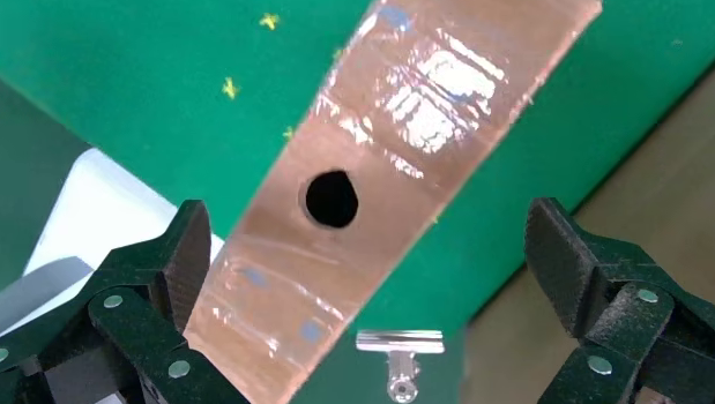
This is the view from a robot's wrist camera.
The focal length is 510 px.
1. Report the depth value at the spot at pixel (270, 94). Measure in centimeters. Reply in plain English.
Close to 38.7 cm.
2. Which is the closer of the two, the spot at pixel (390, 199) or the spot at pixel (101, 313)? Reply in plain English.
The spot at pixel (101, 313) sits closer.
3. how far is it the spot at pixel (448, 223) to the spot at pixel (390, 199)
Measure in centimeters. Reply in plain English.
Around 28.1 cm.
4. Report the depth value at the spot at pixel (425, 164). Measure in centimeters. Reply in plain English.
Its depth is about 14.9 cm.
